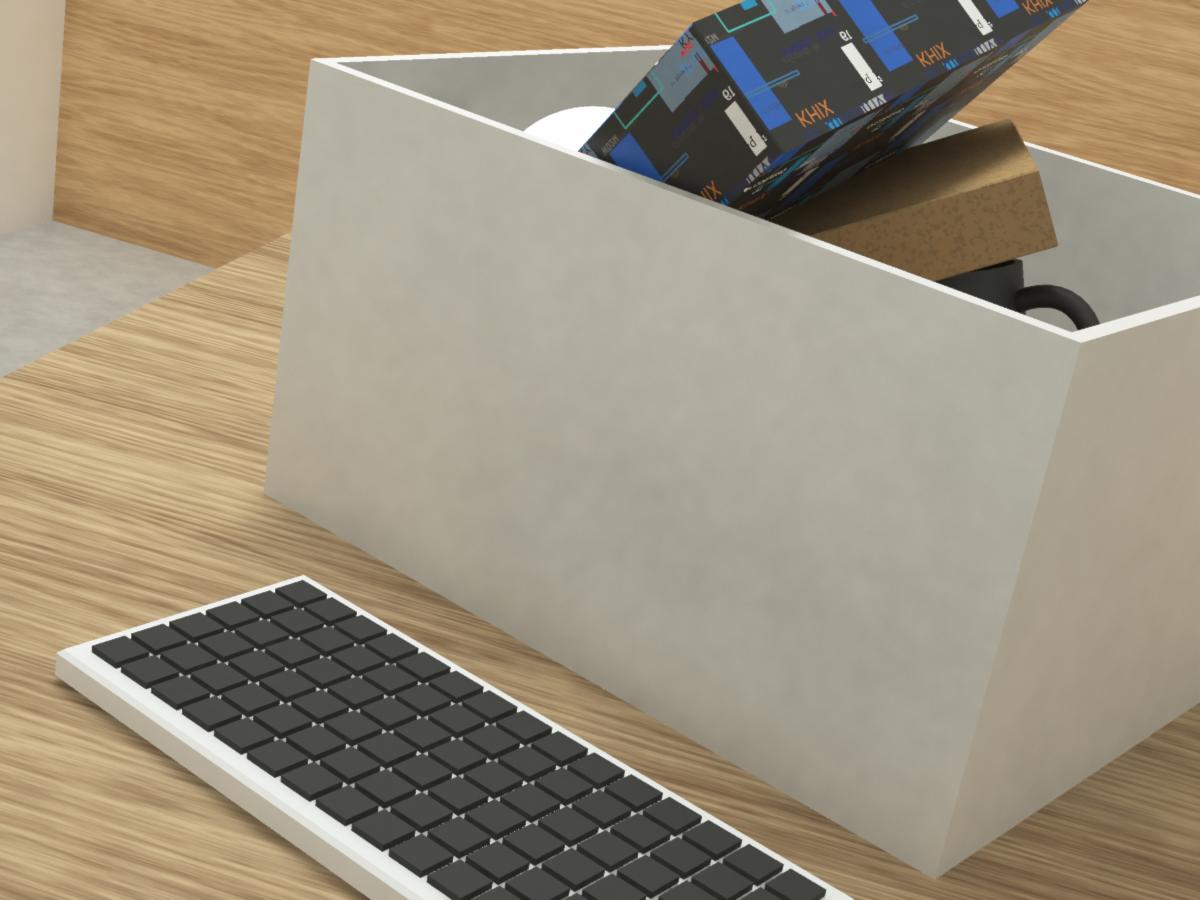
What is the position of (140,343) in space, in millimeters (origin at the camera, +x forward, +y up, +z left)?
(1124, 63, 271)

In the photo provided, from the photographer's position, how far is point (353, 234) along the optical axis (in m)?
0.88

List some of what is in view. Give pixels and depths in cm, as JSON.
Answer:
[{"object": "box", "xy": [811, 92], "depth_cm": 74.1}]

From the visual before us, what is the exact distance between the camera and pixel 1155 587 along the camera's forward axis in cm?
80.3

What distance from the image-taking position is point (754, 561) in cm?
76.1

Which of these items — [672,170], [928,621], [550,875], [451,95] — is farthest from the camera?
[451,95]

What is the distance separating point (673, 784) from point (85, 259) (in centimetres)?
351.3

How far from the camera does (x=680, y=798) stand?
0.73m

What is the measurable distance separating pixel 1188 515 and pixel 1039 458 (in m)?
0.16

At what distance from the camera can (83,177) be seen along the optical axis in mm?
4198

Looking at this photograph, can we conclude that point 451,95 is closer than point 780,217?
No

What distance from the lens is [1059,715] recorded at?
0.77 meters

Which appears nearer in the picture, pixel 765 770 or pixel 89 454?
pixel 765 770

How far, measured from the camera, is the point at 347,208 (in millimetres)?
879

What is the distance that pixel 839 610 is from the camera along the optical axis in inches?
29.07

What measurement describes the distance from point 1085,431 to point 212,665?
34.9cm

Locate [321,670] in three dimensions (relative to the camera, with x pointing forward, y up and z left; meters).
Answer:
(0.769, -0.089, 0.112)

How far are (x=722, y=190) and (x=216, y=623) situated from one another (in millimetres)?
273
